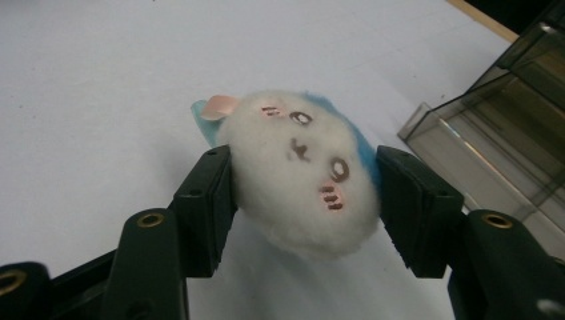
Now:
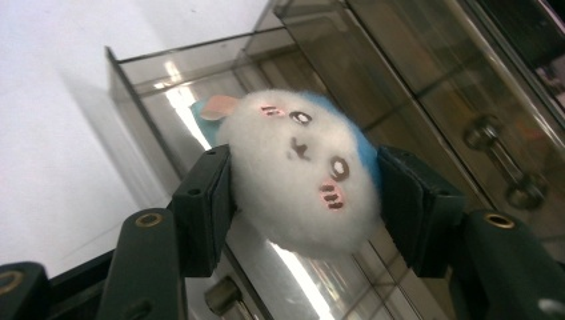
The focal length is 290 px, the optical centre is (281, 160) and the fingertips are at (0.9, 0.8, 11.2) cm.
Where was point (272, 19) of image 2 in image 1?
[496, 70]
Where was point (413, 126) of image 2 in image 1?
out of view
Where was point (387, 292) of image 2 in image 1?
out of view
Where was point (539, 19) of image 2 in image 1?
out of view
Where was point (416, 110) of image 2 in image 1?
out of view
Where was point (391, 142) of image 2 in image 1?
out of view
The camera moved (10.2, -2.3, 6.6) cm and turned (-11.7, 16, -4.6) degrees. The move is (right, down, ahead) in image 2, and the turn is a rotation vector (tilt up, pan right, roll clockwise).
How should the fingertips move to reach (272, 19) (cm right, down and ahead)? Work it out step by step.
In image 1: (496, 70)
Lens distortion: small
With the camera's turn undone = (496, 70) rotated by (11.7, -16, 4.6) degrees = (408, 33)
Shift in x = 408 - 272 = 136 px
Pixels from centre = 408 - 281 = 127 px
Depth = (focal length * move right - pixels from centre * move ahead) / shift = (290 * 10.2 - 127 * 6.6) / 136 = (2958 - 838.2) / 136 = 2119.8 / 136 = 15.6 cm
Right of the camera = (x - centre x) * depth / focal length = (272 - 281) * 15.6 / 290 = -0.5 cm
Down from the camera = (y - centre y) * depth / focal length = (19 - 160) * 15.6 / 290 = -7.6 cm
Offset = (right, down, depth) - fingertips = (-0.5, -7.6, 15.6) - (0.9, 0.8, 11.2) = (-1.4, -8.4, 4.4) cm
If I closed now, would that point be between the fingertips? no
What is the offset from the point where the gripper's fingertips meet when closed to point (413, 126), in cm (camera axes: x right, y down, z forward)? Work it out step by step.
In image 1: out of view, so can't triangulate
Depth by eye ≈ 12.3 cm
Right of the camera = (x - centre x) * depth / focal length = (413 - 281) * 12.3 / 290 = 5.6 cm
Down from the camera = (y - centre y) * depth / focal length = (126 - 160) * 12.3 / 290 = -1.4 cm
Offset = (right, down, depth) - fingertips = (5.6, -1.4, 12.3) - (0.9, 0.8, 11.2) = (4.7, -2.2, 1.1) cm
If I closed now, would that point be between the fingertips? no
